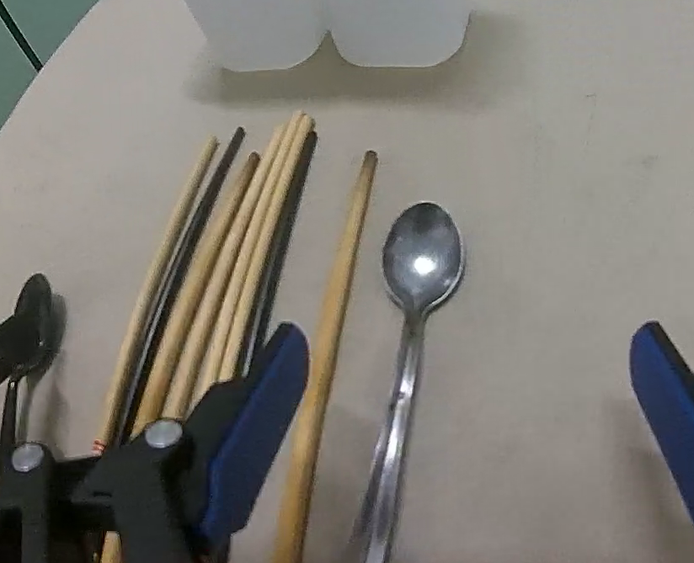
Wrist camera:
The z-distance from the camera to the spot at pixel (595, 428) is 135 mm.
Out of the spot at pixel (622, 291) and the spot at pixel (369, 242), closest to the camera is the spot at pixel (622, 291).
The estimated depth of the spot at pixel (323, 530) from the camera is 147 mm.
Relative to the camera, the spot at pixel (319, 381) sits at a depth of 166 mm.
The camera is separated from the spot at pixel (359, 35) by 225 mm.
Looking through the camera, the spot at pixel (415, 531) is about 139 mm away.
The spot at pixel (319, 381) and the spot at pixel (622, 291) sit about 103 mm from each other.
